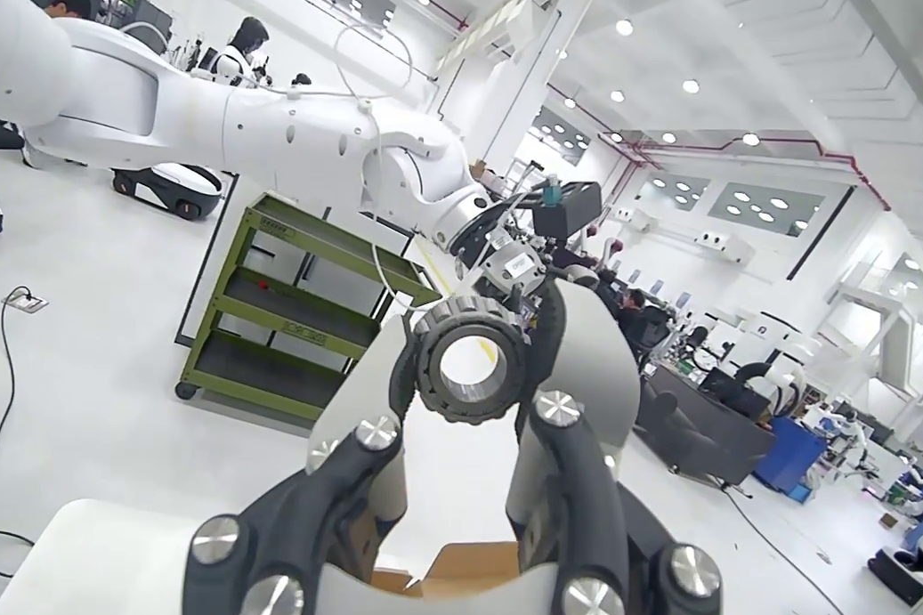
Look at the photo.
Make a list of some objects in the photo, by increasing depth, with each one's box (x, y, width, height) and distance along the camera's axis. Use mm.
1. green metal cart: [175, 194, 265, 228]; 1578 mm
2. blue box: [753, 417, 75, 78]; 3502 mm
3. black office chair: [622, 305, 48, 59]; 3884 mm
4. white humanoid robot: [823, 409, 45, 62]; 5026 mm

